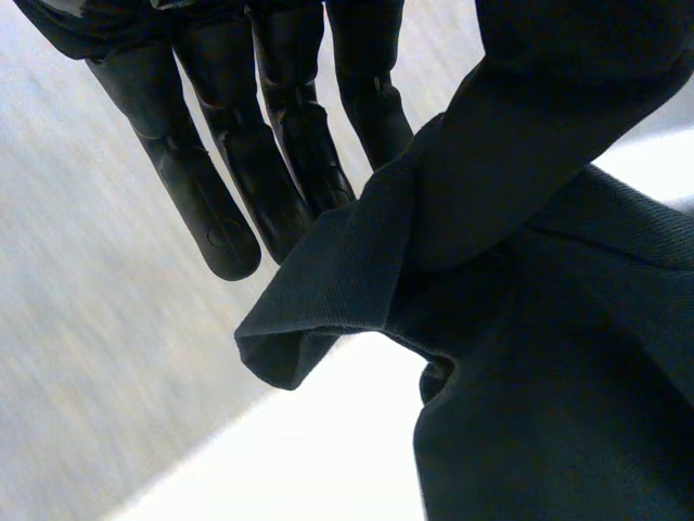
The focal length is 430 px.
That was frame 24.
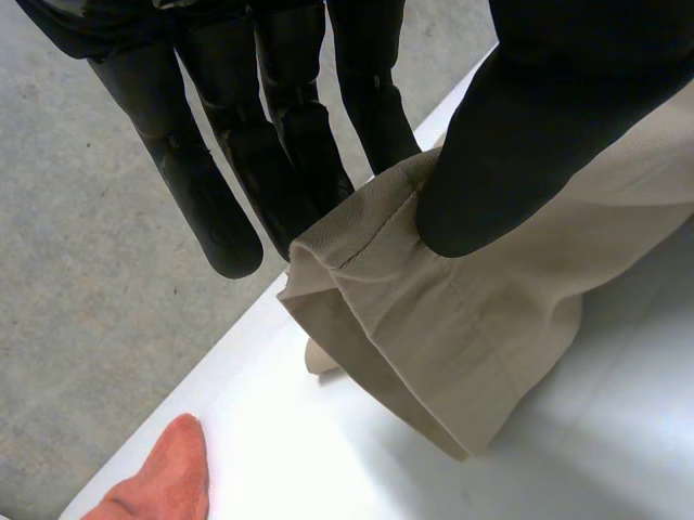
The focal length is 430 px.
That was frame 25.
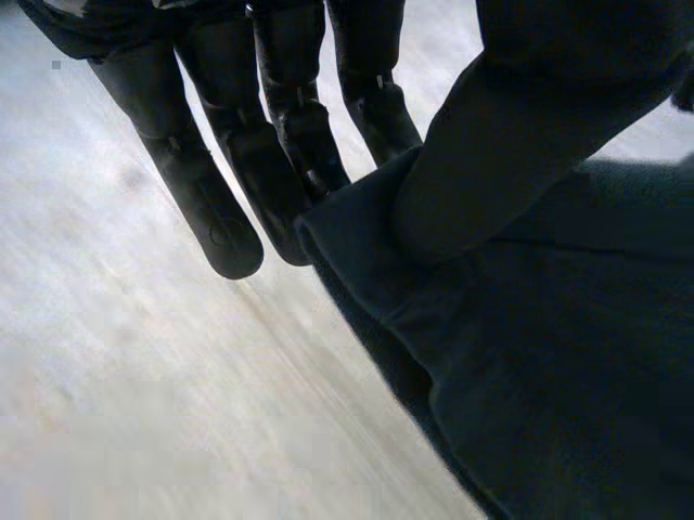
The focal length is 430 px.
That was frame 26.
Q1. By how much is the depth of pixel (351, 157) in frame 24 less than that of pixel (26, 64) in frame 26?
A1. 30.4cm

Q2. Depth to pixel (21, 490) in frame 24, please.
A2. About 49.8cm

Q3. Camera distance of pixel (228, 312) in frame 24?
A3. About 58.1cm

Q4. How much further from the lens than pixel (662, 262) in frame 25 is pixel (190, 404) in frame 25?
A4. About 32.2cm

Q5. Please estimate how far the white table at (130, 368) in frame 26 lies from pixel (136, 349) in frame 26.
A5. About 2.9cm

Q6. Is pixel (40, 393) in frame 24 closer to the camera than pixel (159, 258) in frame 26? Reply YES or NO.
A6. YES

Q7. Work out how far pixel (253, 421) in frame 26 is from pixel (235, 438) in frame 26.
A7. About 3.0cm

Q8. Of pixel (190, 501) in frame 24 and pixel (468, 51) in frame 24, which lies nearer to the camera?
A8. Pixel (190, 501) in frame 24

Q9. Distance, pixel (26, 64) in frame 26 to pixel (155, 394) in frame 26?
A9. About 86.2cm

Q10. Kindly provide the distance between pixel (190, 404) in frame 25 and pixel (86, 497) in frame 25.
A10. About 20.4cm

